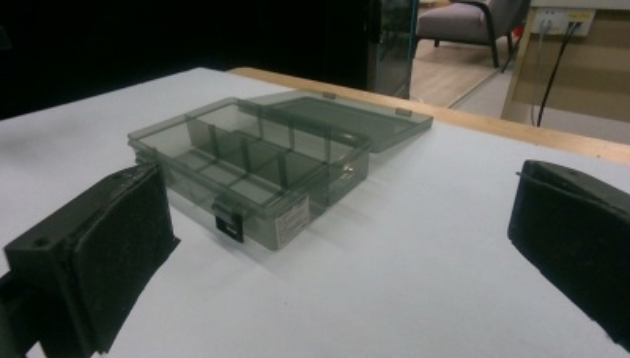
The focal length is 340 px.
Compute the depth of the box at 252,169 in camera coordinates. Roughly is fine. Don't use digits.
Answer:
thirty-three centimetres
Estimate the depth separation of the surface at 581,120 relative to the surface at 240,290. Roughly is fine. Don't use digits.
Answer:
one hundred two centimetres
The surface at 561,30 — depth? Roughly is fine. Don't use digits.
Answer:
one hundred twenty centimetres
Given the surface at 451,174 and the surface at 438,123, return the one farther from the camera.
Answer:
the surface at 438,123
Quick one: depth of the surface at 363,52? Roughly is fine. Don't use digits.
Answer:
one hundred sixty-three centimetres
